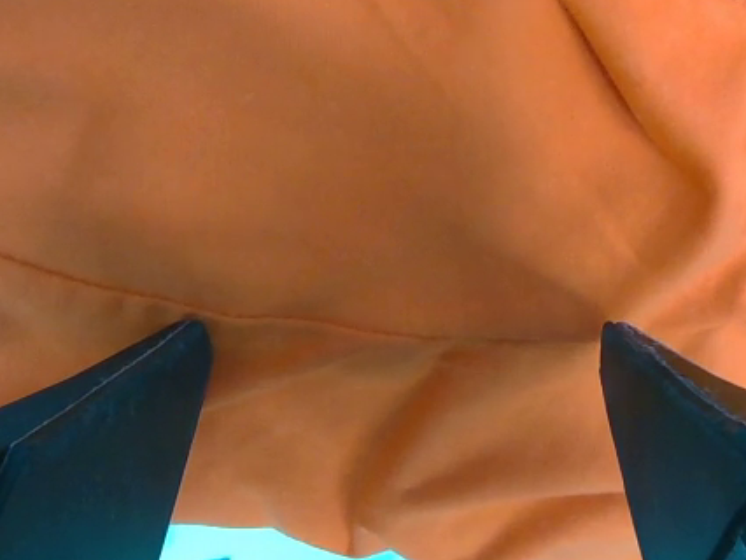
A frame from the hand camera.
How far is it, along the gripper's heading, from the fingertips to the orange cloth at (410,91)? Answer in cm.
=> Around 3.4 cm forward.
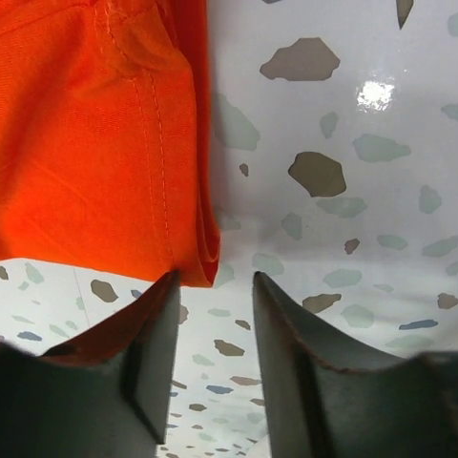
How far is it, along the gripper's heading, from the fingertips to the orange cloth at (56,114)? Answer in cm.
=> Around 2.9 cm forward.
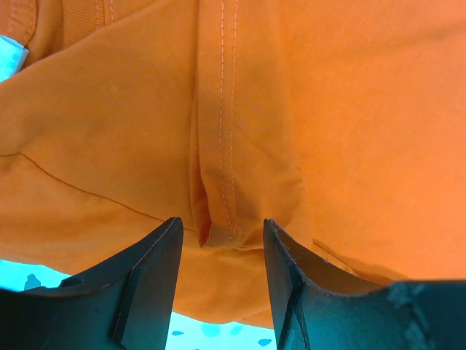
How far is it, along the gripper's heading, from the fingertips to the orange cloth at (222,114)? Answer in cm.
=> Around 4.2 cm forward.
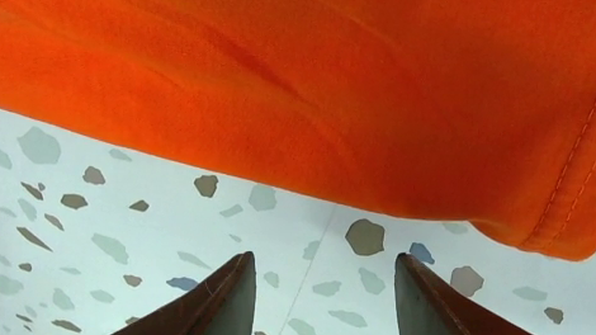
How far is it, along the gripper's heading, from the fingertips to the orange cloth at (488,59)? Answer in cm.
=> Around 2.1 cm forward.
